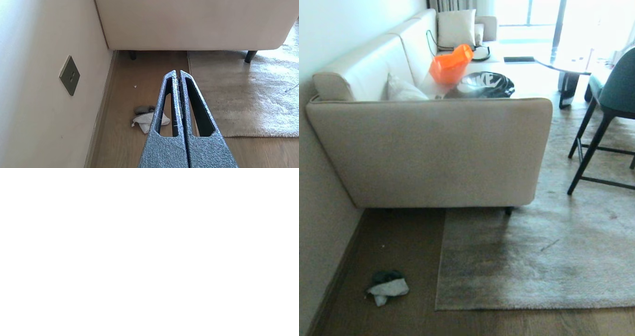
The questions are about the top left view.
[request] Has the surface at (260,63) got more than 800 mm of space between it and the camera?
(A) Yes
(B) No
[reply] (A) Yes
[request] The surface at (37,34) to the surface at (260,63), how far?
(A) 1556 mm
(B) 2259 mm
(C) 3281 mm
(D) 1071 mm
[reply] (D) 1071 mm
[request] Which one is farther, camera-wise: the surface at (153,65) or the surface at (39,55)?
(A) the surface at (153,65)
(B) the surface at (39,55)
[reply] (A) the surface at (153,65)
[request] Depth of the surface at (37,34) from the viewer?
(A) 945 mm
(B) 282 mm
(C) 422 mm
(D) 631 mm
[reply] (C) 422 mm
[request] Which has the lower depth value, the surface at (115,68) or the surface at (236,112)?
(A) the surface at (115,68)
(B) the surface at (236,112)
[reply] (B) the surface at (236,112)
